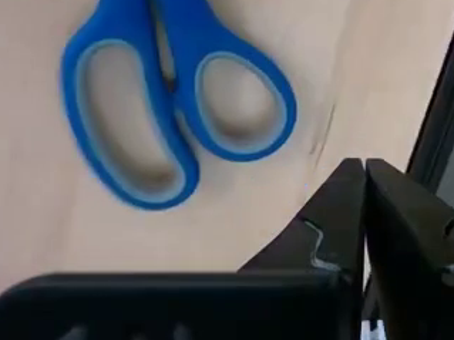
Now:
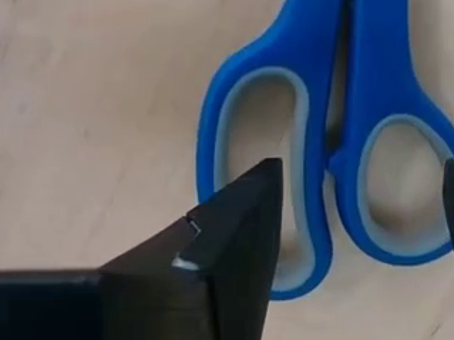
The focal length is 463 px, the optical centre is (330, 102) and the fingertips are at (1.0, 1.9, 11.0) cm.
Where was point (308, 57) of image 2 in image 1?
[129, 25]
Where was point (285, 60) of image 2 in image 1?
[113, 32]
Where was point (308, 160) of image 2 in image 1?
[155, 101]
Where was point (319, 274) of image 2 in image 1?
[192, 183]
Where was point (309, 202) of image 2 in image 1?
[167, 134]
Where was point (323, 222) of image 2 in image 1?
[184, 146]
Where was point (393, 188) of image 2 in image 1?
[234, 103]
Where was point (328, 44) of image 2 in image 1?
[142, 12]
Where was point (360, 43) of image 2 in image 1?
[165, 7]
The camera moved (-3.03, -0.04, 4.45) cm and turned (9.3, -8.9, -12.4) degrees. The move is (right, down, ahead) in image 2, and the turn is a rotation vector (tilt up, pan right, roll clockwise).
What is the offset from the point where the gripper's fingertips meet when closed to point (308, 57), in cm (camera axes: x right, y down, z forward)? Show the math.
Same point in image 1: (129, 25)
Lens distortion: small
With the camera's turn undone = (129, 25) rotated by (-9.3, 8.9, 12.4) degrees = (224, 71)
Disparity in x = 224 - 308 = -84 px
Pixels from centre = 224 - 330 = -106 px
Depth = (focal length × move right - pixels from centre × move ahead) / disparity = (463 × (-3.03) - (-106) × 4.45) / (-84) = (-1402.89 - (-471.7)) / (-84) = -931.19 / (-84) = 11.1 cm
Right of the camera = (x - centre x) × depth / focal length = (308 - 330) × 11.1 / 463 = -0.5 cm
Down from the camera = (y - centre y) × depth / focal length = (57 - 102) × 11.1 / 463 = -1.1 cm
Offset = (right, down, depth) - fingertips = (-0.5, -1.1, 11.1) - (1.0, 1.9, 11.0) = (-1.5, -3.0, 0.1) cm
Between the fingers? no
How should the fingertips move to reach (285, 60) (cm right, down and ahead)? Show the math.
Same point in image 1: (113, 32)
Lens distortion: small
With the camera's turn undone = (113, 32) rotated by (-9.3, 8.9, 12.4) degrees = (208, 75)
Disparity in x = 208 - 285 = -77 px
Pixels from centre = 208 - 330 = -122 px
Depth = (focal length × move right - pixels from centre × move ahead) / disparity = (463 × (-3.03) - (-122) × 4.45) / (-77) = (-1402.89 - (-542.9)) / (-77) = -859.99 / (-77) = 11.2 cm
Right of the camera = (x - centre x) × depth / focal length = (285 - 330) × 11.2 / 463 = -1.1 cm
Down from the camera = (y - centre y) × depth / focal length = (60 - 102) × 11.2 / 463 = -1.0 cm
Offset = (right, down, depth) - fingertips = (-1.1, -1.0, 11.2) - (1.0, 1.9, 11.0) = (-2.1, -2.9, 0.2) cm
Between the fingers? no
